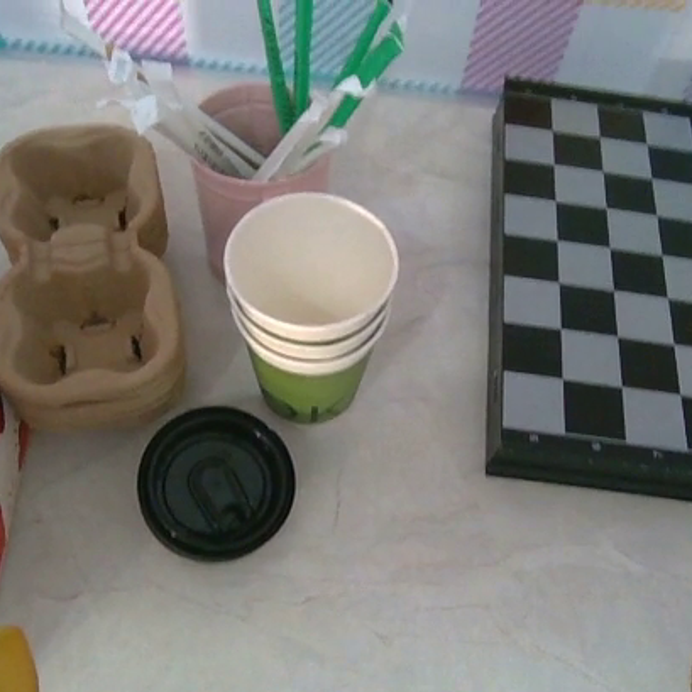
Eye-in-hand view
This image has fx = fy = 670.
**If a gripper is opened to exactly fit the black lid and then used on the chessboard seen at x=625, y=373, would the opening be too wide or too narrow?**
too narrow

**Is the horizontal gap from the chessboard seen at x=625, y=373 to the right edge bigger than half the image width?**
no

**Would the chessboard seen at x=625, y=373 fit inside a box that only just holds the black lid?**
no

